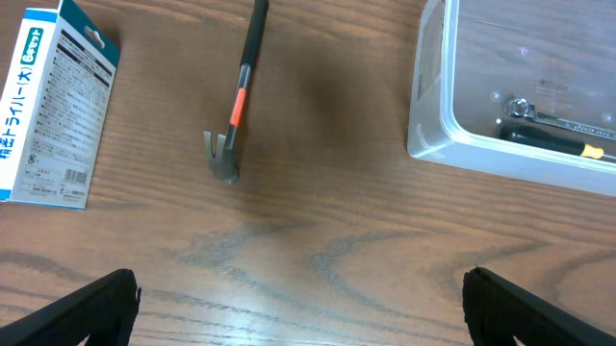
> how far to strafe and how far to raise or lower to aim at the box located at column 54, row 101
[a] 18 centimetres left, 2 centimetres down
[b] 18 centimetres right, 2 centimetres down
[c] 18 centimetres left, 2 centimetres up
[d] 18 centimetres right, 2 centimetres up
[c] 18 centimetres left, 2 centimetres up
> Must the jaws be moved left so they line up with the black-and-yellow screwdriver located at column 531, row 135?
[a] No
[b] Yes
[a] No
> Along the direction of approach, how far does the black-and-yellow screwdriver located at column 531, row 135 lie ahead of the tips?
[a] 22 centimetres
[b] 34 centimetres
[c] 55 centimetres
[a] 22 centimetres
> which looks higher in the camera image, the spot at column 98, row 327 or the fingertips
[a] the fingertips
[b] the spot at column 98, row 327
[a] the fingertips
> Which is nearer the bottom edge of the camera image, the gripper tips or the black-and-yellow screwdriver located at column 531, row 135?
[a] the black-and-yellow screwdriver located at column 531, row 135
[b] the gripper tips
[b] the gripper tips
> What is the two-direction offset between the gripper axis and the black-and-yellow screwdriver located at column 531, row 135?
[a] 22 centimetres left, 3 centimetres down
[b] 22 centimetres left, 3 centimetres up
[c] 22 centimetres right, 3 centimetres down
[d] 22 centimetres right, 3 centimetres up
[c] 22 centimetres right, 3 centimetres down
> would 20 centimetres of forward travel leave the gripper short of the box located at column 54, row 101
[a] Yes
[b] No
[b] No
